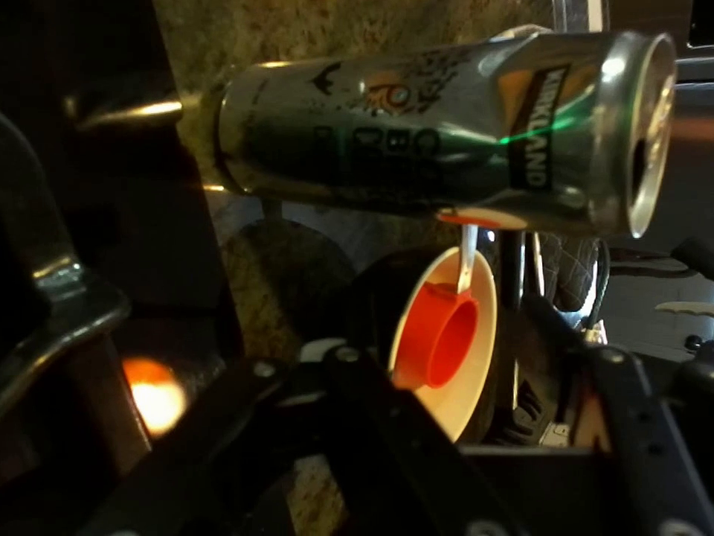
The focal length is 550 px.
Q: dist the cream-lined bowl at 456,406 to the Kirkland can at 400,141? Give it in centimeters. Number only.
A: 18.5
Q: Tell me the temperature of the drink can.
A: I can't tell the can's temperature from a photo.
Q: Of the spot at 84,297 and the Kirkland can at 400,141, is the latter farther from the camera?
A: yes
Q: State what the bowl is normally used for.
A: Holding or serving food.
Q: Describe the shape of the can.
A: A tall, slim cylinder.
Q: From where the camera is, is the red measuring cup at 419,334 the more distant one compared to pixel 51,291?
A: yes
